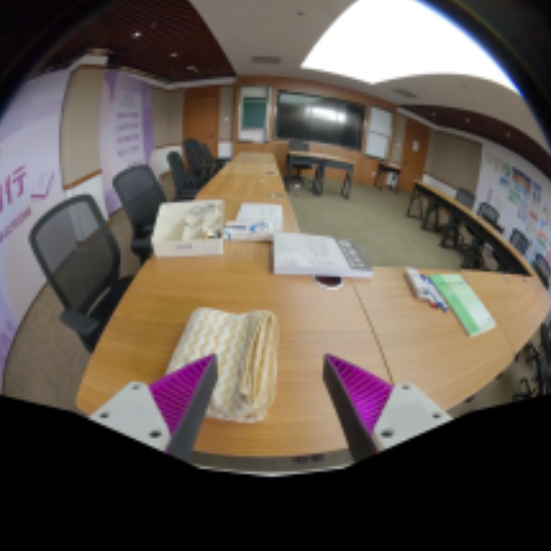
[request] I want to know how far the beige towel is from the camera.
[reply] As far as I can tell, the beige towel is 32.6 cm from the camera.
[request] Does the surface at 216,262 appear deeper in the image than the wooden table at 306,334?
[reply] yes
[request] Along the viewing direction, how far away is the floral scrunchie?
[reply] I don't see the floral scrunchie anywhere in the frame.
